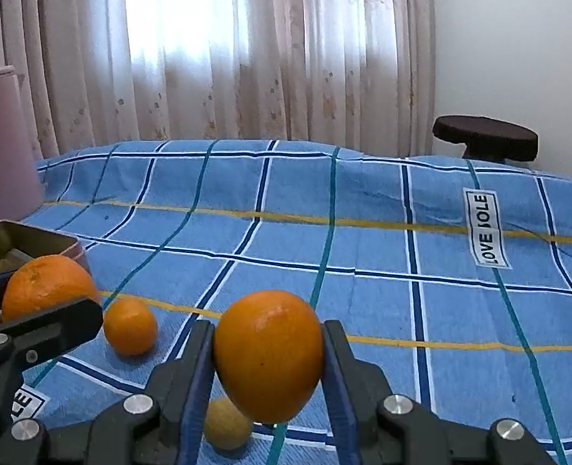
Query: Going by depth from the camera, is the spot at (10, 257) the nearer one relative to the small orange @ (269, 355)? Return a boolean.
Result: false
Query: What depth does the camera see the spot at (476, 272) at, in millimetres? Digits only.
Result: 299
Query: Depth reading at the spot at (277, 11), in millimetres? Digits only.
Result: 1290
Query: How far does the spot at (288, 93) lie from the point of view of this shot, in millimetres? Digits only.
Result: 1476
